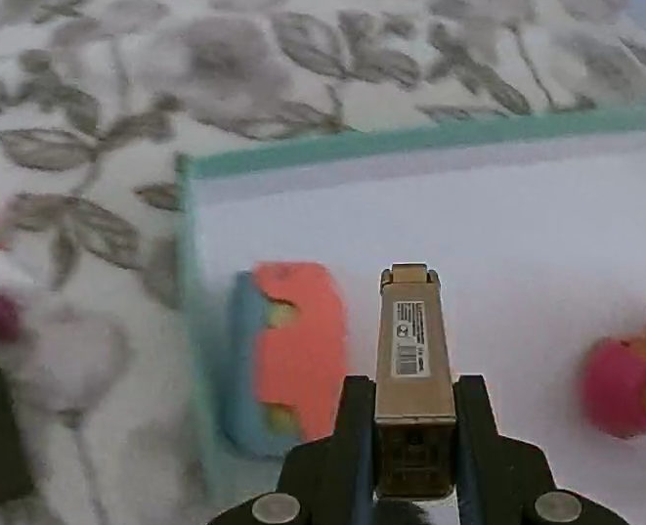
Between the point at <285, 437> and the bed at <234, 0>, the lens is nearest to the point at <285, 437>.
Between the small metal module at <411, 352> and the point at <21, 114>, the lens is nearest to the small metal module at <411, 352>.
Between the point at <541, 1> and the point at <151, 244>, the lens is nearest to the point at <151, 244>.
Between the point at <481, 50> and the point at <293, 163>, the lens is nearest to the point at <293, 163>.
